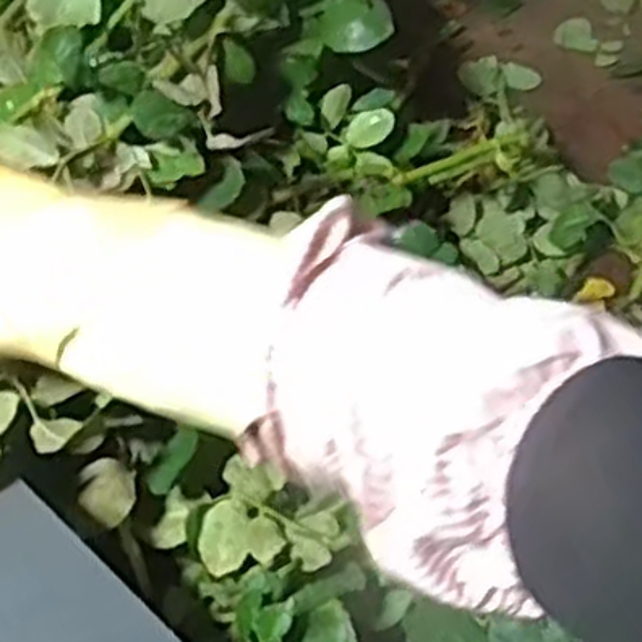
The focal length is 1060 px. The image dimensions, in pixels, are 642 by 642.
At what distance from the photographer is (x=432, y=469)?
368mm

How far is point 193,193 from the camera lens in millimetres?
696

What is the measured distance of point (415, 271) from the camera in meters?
0.411

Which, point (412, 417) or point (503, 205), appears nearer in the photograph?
point (412, 417)

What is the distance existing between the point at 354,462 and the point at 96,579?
21.9 cm

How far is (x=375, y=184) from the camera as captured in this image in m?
0.743

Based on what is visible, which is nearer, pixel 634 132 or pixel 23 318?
pixel 23 318

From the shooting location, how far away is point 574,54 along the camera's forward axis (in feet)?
3.222

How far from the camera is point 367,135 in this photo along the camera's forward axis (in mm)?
806

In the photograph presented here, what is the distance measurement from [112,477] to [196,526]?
6.2 cm

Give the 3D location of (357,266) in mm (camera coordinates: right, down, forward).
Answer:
(14, -21, 413)

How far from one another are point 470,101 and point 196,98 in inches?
15.54

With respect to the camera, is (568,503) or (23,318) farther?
(23,318)

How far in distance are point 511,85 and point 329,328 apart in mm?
669

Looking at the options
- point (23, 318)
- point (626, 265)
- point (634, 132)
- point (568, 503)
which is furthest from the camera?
point (634, 132)

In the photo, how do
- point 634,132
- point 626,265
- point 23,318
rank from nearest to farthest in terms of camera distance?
point 23,318
point 626,265
point 634,132

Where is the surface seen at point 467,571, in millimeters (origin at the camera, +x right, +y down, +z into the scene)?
(53, 89, 399)

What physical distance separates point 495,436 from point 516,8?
0.789m

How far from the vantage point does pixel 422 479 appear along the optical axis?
37.2 cm

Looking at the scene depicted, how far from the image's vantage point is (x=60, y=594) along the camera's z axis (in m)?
0.552

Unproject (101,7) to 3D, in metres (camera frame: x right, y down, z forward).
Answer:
(-0.142, -0.201, 0.660)

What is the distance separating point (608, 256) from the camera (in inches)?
33.05

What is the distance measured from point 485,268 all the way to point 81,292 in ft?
1.494
